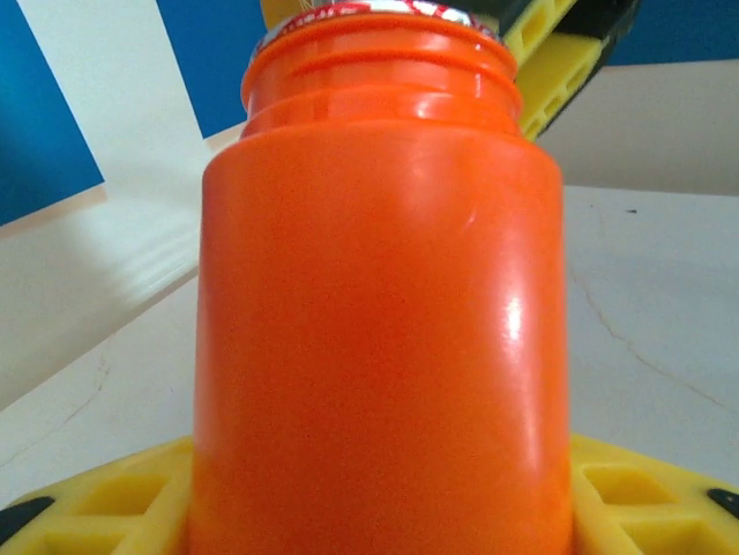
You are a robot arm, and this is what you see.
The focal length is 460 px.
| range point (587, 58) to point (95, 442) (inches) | 15 |
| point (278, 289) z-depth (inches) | 2 |
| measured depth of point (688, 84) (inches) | 19 |
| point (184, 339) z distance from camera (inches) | 16 |
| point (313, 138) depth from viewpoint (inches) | 2 |
